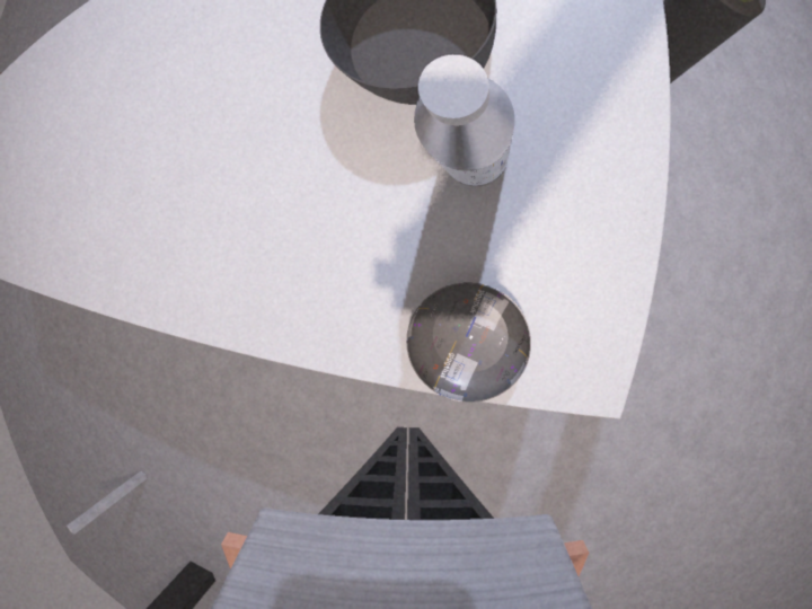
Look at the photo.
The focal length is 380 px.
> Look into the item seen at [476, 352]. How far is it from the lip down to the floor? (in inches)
1.0 inches.
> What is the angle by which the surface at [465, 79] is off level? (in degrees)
0°.
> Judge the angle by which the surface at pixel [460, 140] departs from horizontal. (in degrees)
67°.
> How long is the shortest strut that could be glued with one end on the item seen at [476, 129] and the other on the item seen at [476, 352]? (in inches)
3.1 inches.
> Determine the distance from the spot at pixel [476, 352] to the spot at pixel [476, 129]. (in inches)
8.7 inches.
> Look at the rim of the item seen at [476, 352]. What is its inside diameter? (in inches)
4.2 inches.
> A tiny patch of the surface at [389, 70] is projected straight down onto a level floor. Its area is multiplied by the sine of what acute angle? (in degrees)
90°.
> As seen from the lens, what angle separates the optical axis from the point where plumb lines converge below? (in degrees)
18°.
